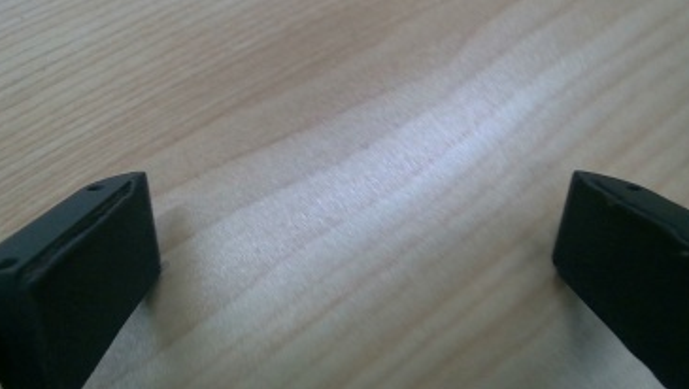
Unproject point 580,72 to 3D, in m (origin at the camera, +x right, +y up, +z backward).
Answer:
(0.067, 0.035, -0.118)

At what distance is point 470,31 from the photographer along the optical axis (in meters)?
0.121

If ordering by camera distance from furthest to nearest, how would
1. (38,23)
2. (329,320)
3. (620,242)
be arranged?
(38,23) → (329,320) → (620,242)

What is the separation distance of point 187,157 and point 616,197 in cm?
9.5

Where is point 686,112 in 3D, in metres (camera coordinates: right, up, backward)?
(0.093, 0.022, -0.114)

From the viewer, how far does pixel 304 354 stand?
9.1 centimetres

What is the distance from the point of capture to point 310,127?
109 millimetres

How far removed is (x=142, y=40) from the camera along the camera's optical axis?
0.383 ft

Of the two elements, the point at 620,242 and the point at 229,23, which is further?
the point at 229,23

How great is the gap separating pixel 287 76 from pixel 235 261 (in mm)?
53

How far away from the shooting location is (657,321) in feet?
0.218

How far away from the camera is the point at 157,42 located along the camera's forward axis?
0.383 feet

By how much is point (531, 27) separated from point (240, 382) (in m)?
0.124

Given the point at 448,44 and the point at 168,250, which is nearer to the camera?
the point at 168,250

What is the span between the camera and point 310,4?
0.123 meters

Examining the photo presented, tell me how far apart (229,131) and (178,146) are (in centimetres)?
1.4

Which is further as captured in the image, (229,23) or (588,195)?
(229,23)

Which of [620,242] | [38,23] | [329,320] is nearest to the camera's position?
[620,242]

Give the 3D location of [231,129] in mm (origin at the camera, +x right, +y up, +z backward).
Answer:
(-30, 17, -109)

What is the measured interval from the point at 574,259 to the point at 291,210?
2.47 inches

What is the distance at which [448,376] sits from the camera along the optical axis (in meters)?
0.091

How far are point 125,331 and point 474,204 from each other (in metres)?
0.088

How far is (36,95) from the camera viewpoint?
0.110 meters
